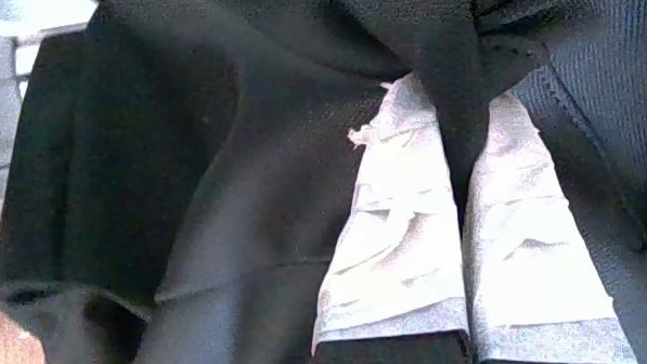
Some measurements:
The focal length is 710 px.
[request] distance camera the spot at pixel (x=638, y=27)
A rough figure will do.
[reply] 13 centimetres.
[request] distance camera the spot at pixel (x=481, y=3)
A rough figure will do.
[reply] 13 centimetres.
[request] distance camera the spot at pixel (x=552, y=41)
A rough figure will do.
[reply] 13 centimetres.
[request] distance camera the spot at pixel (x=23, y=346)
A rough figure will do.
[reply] 59 centimetres.
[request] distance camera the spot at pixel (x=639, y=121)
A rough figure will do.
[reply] 14 centimetres.
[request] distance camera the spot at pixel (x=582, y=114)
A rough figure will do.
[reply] 13 centimetres.
